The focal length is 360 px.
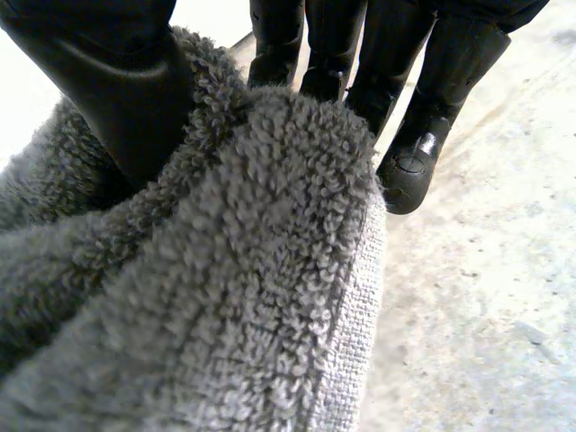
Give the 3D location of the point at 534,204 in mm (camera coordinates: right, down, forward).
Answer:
(426, -14, 600)

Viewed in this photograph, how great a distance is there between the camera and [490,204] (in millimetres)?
617

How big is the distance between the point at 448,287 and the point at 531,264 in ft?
0.441

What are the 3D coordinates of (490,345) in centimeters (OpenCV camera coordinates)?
(31.8, 20.5, 54.4)

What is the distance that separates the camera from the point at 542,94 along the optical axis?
666 millimetres

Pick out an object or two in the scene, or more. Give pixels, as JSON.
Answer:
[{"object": "flat woven hem", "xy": [355, 298]}]

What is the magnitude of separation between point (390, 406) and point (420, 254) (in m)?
0.251

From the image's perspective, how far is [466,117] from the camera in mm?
686

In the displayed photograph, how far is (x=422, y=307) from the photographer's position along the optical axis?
58.7cm

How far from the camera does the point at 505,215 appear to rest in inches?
23.81

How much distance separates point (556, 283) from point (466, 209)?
17.3cm

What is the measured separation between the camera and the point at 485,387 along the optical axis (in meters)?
0.527

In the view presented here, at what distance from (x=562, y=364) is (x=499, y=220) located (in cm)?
23.1

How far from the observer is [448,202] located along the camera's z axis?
0.636 metres

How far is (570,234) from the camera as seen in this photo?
57.0 centimetres
